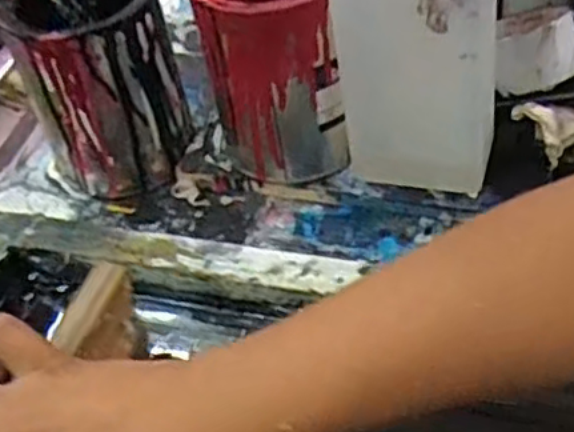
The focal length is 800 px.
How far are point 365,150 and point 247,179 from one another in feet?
0.32

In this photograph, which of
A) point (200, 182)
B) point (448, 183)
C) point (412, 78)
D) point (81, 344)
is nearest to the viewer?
point (81, 344)

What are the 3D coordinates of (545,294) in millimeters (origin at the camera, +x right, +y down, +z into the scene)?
(100, 30, 302)

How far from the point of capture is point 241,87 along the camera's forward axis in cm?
54.1

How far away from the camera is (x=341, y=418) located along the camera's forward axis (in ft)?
1.06

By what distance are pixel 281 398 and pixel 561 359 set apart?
11.3 cm

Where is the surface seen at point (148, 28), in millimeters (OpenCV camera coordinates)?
(-94, -128, 558)

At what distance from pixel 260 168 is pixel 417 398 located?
0.978 feet

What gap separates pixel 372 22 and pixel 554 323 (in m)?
0.25

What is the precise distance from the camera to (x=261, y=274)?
49.4cm

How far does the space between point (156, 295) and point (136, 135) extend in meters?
0.13

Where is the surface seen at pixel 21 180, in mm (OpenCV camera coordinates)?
(-210, -28, 661)

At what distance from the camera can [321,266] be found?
0.49 m

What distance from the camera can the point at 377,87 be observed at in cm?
51.9

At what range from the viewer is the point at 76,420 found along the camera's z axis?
343mm

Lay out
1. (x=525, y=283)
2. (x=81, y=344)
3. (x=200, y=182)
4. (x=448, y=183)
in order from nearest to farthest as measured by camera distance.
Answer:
(x=525, y=283)
(x=81, y=344)
(x=448, y=183)
(x=200, y=182)

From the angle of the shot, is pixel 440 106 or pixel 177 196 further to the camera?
pixel 177 196

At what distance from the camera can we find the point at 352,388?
12.63 inches

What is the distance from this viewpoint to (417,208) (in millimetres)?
560

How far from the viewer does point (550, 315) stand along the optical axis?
302 mm

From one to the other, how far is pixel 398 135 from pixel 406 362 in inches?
9.86

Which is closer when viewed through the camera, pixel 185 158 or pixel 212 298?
pixel 212 298

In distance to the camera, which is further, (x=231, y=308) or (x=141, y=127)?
(x=141, y=127)
